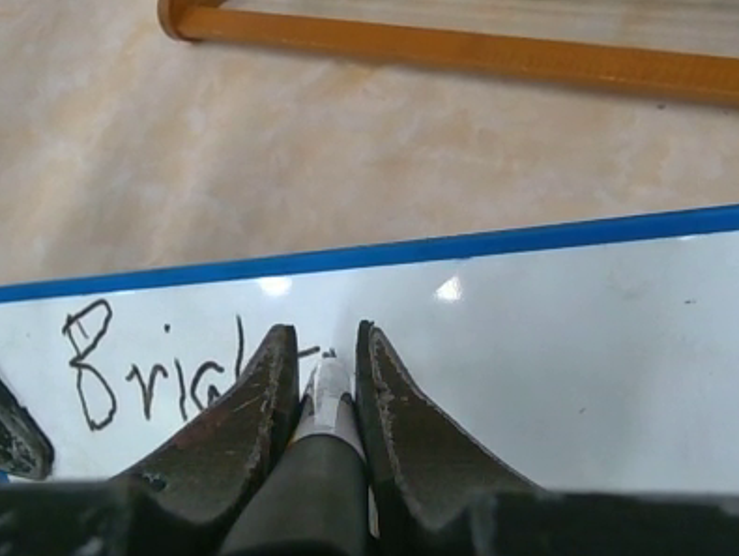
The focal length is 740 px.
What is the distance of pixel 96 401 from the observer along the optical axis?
0.253 metres

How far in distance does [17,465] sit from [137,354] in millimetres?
71

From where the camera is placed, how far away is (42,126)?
52.6 centimetres

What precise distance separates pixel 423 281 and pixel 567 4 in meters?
0.248

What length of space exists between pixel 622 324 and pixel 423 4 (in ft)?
0.965

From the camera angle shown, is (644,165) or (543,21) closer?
(644,165)

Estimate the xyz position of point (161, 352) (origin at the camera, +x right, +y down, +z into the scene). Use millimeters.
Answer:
(-67, 24, 237)

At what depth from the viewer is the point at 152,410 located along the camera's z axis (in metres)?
0.245

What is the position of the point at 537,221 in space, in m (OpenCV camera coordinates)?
(0.081, -0.027, 0.353)

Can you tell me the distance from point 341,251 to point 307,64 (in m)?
0.277

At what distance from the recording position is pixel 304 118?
43.3cm

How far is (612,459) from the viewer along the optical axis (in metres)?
0.195

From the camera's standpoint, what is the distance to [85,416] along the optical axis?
0.256m

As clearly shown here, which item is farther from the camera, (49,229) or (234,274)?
(49,229)

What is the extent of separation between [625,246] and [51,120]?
468 mm

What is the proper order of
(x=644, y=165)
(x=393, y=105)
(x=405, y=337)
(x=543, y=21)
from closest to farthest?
(x=405, y=337)
(x=644, y=165)
(x=543, y=21)
(x=393, y=105)

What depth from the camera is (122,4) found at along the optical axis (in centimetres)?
55.0

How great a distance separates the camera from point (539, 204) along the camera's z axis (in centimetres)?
35.6

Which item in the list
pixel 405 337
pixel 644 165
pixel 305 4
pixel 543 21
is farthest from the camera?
pixel 305 4

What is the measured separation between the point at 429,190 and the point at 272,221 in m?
0.092

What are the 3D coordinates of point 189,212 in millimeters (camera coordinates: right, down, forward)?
(-108, -40, 438)

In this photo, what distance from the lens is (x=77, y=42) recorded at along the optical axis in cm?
55.2

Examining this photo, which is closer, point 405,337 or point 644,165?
point 405,337
